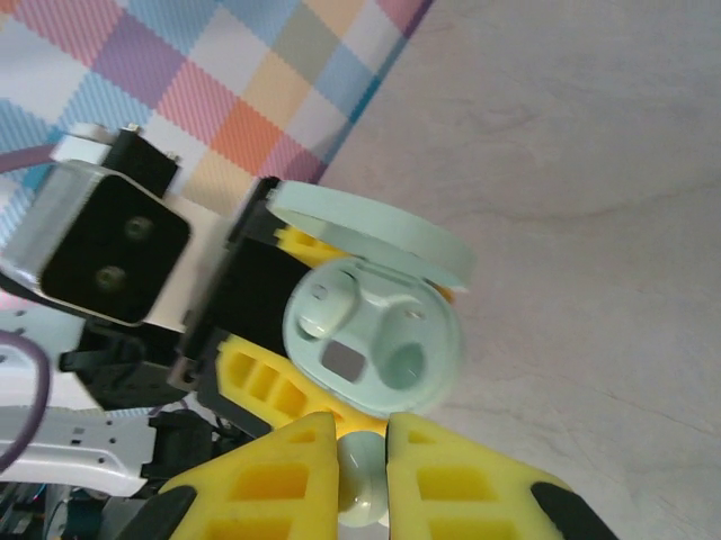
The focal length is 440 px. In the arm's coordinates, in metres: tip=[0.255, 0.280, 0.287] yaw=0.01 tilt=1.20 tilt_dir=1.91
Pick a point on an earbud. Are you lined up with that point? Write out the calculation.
Earbud: pixel (331, 295)
Spot straight below the gripper: (362, 438)
Gap right in the picture ≈ -0.017 m
Gap up in the picture ≈ 0.046 m
Picture right, in the arm's axes = (cos(yaw), sin(yaw)) = (cos(0.01), sin(0.01)) = (1.000, 0.010)
Picture up, in the arm's axes = (-sin(yaw), cos(yaw)) = (-0.010, 1.000)
Move = gap right × picture right + gap up × picture up = -0.017 × (1.000, 0.010) + 0.046 × (-0.010, 1.000) = (-0.017, 0.046) m
Target = tip + move = (0.255, 0.280) + (-0.017, 0.046) = (0.238, 0.326) m
Distance to move = √((-0.017)² + 0.046²) = 0.049 m
Lined up (within 0.02 m)? 0.049 ≥ 0.02, so no
